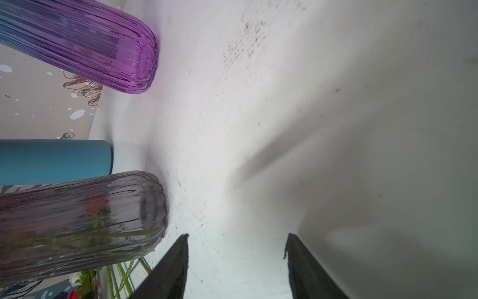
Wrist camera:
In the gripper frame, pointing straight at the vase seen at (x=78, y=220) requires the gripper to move down.
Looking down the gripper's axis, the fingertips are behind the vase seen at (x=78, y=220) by 60 mm.
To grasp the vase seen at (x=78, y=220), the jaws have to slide left.
